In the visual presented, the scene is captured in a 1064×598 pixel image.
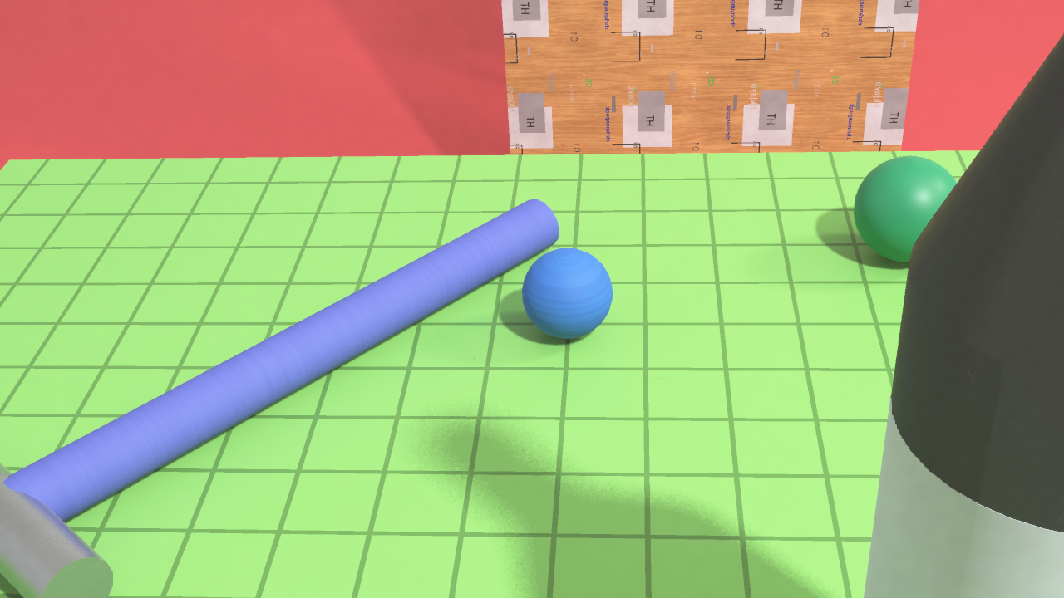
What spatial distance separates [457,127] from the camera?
7.829 ft

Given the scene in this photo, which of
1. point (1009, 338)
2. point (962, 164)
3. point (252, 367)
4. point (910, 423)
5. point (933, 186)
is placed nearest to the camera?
point (1009, 338)

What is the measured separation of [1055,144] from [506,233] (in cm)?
39.1

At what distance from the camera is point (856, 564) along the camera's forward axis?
46.0cm

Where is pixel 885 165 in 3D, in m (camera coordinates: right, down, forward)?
(0.163, -0.062, 0.607)

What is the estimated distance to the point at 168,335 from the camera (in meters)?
0.60

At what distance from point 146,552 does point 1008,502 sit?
32.6cm

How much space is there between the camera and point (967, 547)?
275 mm

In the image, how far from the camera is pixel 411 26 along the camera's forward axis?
2805 mm

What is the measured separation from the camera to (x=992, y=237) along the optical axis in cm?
25.0

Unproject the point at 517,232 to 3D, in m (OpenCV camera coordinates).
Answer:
(-0.007, -0.032, 0.619)

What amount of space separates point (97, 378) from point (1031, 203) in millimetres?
437

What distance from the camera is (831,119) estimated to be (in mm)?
1839

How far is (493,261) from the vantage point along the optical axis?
60.9cm

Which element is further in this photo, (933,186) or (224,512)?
(933,186)

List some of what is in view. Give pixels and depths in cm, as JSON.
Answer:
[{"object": "ball", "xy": [899, 203], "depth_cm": 59.3}]

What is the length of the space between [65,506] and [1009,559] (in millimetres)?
346

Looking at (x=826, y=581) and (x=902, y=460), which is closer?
(x=902, y=460)
